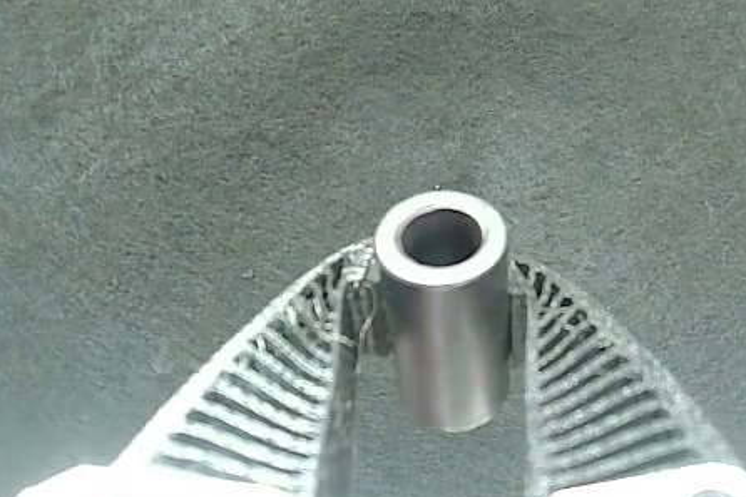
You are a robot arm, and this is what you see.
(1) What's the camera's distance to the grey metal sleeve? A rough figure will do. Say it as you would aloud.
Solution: One hundred seventeen millimetres.
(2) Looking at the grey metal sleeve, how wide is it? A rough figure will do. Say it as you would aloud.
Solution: Nineteen millimetres.
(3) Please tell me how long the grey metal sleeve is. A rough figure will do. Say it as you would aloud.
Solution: Forty-two millimetres.
